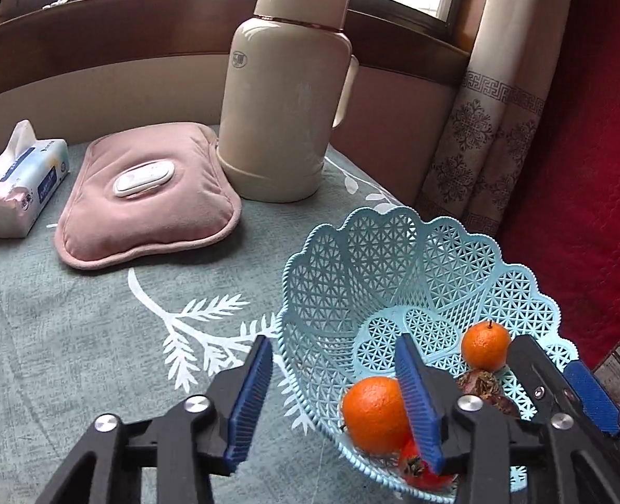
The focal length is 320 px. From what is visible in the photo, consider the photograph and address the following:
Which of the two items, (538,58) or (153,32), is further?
(538,58)

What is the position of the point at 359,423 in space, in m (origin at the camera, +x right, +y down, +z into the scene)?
(0.020, 0.075, 0.124)

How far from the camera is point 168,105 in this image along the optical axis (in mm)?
445

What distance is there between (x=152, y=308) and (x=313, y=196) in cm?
21.9

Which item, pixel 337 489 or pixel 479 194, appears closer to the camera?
pixel 337 489

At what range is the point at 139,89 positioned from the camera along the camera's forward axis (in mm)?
403

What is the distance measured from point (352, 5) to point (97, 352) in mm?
772

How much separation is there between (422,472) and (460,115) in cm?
85.3

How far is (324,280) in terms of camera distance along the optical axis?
0.214m

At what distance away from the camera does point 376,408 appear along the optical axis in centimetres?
12.5

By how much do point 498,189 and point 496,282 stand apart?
0.696m

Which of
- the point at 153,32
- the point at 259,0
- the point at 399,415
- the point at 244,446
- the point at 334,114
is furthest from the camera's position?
the point at 153,32

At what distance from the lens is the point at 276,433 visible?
15.7 centimetres

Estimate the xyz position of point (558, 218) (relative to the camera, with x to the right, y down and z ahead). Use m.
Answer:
(0.723, -0.104, 0.731)

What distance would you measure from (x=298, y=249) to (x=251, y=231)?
0.143ft

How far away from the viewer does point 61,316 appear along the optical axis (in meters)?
0.175

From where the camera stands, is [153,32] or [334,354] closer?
[334,354]

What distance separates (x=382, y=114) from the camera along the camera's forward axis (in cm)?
69.3

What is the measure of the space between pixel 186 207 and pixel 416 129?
71.8 centimetres

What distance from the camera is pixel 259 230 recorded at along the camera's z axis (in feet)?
0.919

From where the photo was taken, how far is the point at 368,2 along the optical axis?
0.573 metres

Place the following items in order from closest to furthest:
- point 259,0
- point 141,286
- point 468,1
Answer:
point 141,286 → point 259,0 → point 468,1

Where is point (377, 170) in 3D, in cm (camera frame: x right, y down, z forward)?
(17.4, -21.3, 80.1)
